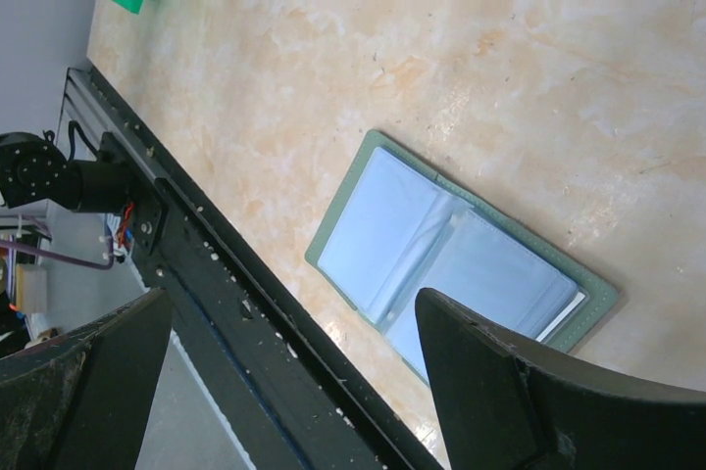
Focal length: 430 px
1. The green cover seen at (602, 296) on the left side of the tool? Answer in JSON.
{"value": false}
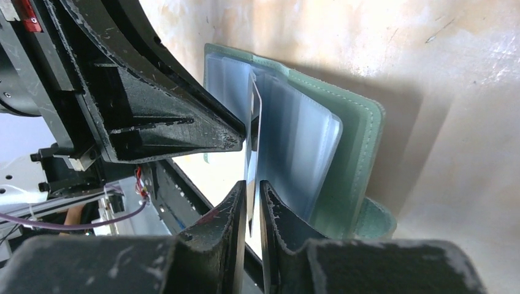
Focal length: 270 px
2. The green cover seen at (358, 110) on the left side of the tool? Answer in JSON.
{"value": false}
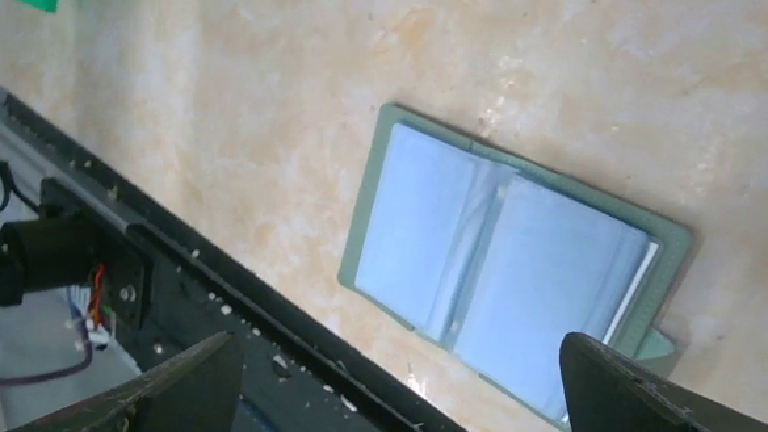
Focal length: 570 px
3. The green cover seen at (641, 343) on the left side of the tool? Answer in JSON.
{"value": false}
